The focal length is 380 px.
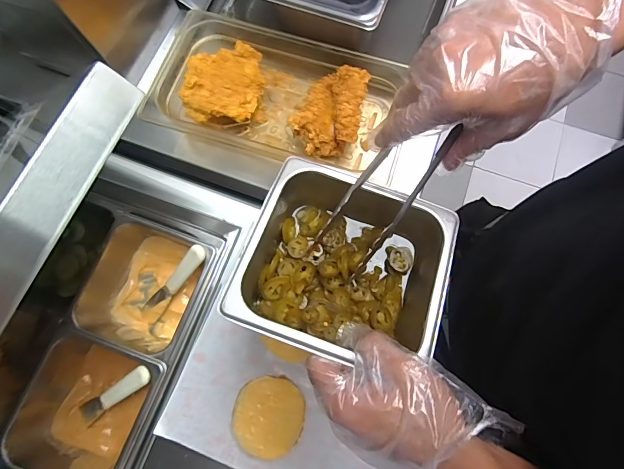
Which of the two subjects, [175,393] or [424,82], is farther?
[175,393]

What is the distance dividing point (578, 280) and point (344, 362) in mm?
178

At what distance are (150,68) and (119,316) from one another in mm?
377

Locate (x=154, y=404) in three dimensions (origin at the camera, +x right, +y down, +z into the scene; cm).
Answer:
(-20.2, 21.7, 52.7)

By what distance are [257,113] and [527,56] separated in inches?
14.54

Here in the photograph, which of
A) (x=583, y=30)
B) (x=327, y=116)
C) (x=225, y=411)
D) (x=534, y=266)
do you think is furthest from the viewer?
(x=225, y=411)

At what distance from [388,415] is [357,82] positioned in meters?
0.38

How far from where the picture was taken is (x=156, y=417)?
20.95 inches

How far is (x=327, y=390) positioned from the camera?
288mm

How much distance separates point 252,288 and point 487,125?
0.26m

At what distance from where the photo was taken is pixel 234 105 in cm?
48.3

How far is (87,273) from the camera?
63.4 centimetres

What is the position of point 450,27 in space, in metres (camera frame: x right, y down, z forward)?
(0.092, -0.137, 0.239)

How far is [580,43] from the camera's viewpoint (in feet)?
0.69

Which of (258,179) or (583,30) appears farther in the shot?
(258,179)

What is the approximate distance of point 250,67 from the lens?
0.49 metres

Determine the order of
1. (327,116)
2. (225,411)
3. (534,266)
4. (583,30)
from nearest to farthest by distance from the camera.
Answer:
(583,30) → (534,266) → (327,116) → (225,411)

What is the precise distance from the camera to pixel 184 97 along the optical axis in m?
0.49

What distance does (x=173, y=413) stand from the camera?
21.12 inches

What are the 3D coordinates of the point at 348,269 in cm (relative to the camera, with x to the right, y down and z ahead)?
(3.7, 3.3, 38.2)

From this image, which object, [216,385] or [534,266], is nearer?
[534,266]

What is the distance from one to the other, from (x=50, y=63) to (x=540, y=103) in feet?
2.02

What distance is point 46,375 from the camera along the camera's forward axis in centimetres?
56.4
